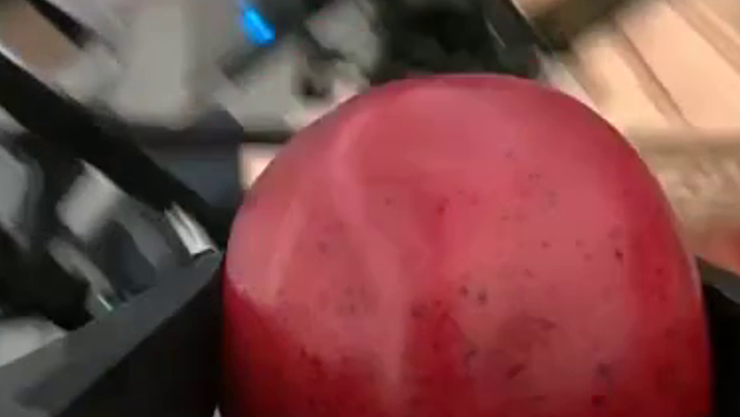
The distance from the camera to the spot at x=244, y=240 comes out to 91 millimeters.
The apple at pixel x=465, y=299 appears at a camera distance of 75 millimeters.
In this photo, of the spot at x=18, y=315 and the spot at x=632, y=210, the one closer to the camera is the spot at x=632, y=210.
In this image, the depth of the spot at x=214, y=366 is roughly 97 millimeters.
